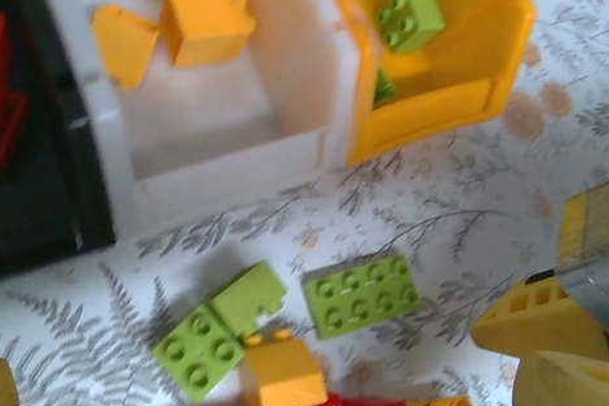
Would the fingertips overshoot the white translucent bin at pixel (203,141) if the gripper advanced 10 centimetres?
no
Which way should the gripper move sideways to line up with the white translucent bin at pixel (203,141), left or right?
left
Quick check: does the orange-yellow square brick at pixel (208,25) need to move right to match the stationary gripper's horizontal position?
yes
